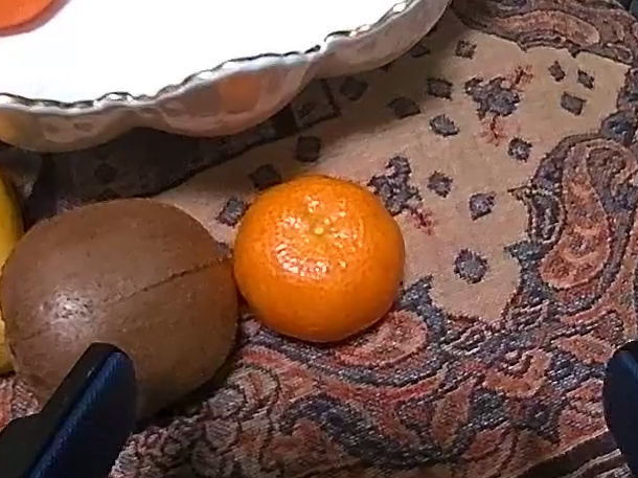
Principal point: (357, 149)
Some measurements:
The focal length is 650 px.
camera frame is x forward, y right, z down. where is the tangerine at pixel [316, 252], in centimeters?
(16.0, -1.3, 2.1)
